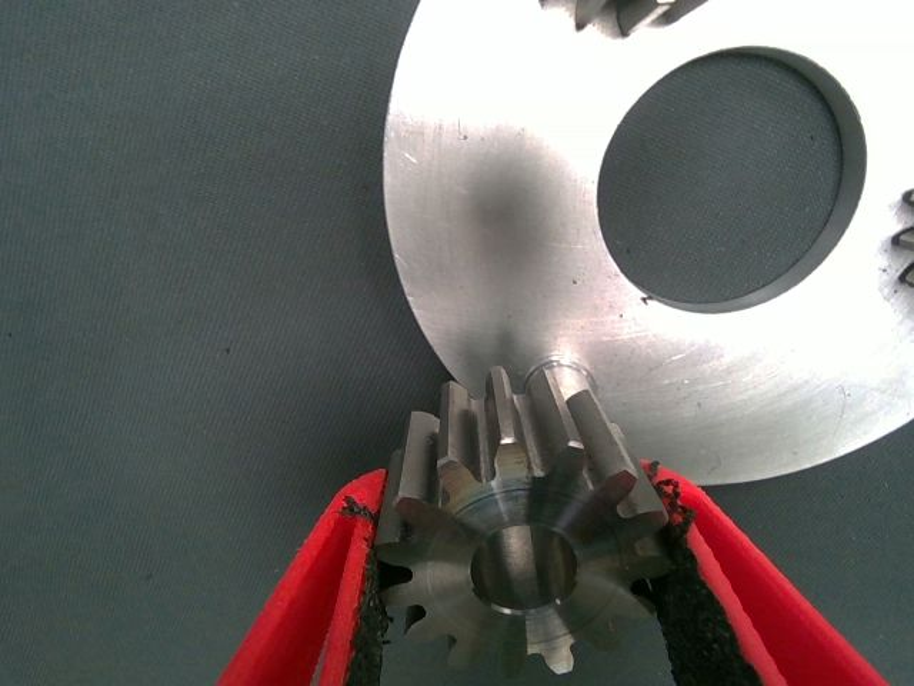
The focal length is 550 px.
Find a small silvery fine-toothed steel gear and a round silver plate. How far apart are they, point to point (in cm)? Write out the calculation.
Small silvery fine-toothed steel gear: pixel (521, 518), depth: about 7.6 cm
Round silver plate: pixel (773, 385), depth: about 12.0 cm
Offset across the image: about 6.2 cm
Depth offset = 12.0 - 7.6 = 4.4 cm
Distance = sqrt(offset across the image^2 + depth offset^2) = sqrt(6.2^2 + 4.4^2) = 7.6 cm
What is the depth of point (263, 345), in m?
0.134
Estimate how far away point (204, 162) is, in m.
0.120
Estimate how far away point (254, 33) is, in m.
0.111
